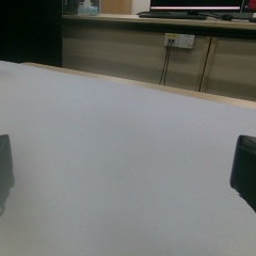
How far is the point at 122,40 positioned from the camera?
1540 mm

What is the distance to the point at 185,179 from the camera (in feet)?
0.791

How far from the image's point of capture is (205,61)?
145.7 cm

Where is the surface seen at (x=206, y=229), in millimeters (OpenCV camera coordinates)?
(61, 80, 190)

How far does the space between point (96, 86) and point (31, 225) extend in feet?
1.127

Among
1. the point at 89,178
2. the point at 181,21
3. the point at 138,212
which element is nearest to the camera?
the point at 138,212

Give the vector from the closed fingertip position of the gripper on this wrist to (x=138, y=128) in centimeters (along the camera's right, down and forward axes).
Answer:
(1.8, -0.6, 21.6)

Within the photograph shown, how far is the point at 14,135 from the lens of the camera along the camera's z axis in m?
0.290

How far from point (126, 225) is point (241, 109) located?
318mm

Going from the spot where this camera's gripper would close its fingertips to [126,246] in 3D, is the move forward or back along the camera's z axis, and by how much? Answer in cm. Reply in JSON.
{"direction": "forward", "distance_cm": 5.8}

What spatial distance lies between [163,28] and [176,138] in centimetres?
127.4

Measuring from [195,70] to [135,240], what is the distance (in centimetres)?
145.6

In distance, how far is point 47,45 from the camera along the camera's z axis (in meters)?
1.291

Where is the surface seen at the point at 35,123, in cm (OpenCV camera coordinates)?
(-13.4, -0.7, 32.4)

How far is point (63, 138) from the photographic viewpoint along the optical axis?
295mm

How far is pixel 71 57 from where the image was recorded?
5.623 ft

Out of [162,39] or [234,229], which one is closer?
[234,229]

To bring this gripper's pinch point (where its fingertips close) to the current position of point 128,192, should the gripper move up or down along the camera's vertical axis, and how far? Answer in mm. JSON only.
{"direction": "down", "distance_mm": 54}

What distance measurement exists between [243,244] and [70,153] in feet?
0.601

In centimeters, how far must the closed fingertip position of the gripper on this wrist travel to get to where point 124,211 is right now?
10.8

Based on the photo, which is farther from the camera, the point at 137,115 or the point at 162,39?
the point at 162,39

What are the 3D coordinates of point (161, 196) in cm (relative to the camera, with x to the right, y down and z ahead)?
(3.0, 6.3, 21.8)

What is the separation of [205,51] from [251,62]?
0.254 m

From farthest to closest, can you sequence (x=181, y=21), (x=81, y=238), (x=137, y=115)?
(x=181, y=21)
(x=137, y=115)
(x=81, y=238)

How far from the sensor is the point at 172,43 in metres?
1.435

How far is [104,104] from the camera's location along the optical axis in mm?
401

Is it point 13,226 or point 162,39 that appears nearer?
point 13,226
